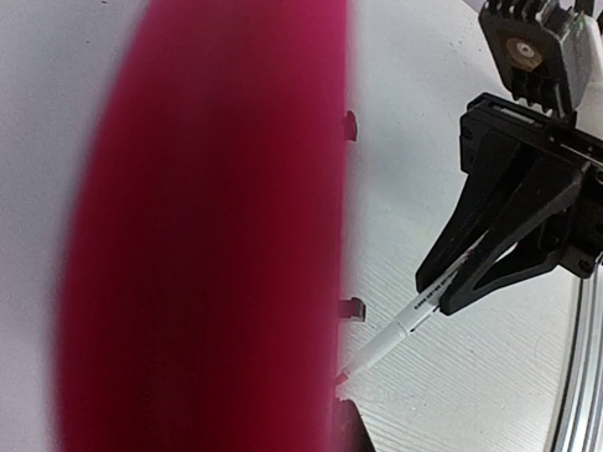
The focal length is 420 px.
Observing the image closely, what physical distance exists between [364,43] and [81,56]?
29.8 cm

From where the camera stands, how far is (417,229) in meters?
0.369

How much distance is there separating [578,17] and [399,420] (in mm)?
289

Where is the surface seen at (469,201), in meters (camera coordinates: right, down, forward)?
(0.075, -0.011, 0.177)

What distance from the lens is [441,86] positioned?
46.8 cm

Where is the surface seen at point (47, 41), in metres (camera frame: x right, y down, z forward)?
(-0.217, -0.151, 0.289)

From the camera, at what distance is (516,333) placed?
375 millimetres

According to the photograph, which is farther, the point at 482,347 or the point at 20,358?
the point at 482,347

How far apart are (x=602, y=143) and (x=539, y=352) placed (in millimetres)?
296

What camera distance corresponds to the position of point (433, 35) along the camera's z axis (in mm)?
510

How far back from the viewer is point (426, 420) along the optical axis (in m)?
0.303

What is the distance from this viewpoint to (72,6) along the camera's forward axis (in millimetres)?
309

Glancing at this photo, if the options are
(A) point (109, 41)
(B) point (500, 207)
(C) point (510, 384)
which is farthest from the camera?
(C) point (510, 384)

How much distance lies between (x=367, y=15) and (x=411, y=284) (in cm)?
32.6

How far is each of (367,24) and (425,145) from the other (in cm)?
16.8

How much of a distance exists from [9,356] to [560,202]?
0.310m

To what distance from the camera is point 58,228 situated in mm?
250

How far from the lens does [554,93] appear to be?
0.450 feet

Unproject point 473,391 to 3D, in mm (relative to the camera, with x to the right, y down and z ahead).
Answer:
(148, 148, 329)

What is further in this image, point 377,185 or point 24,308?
point 377,185

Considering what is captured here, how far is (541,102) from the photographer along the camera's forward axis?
0.147 meters

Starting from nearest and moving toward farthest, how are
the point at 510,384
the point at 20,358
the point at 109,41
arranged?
the point at 20,358
the point at 109,41
the point at 510,384

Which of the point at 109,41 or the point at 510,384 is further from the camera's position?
the point at 510,384
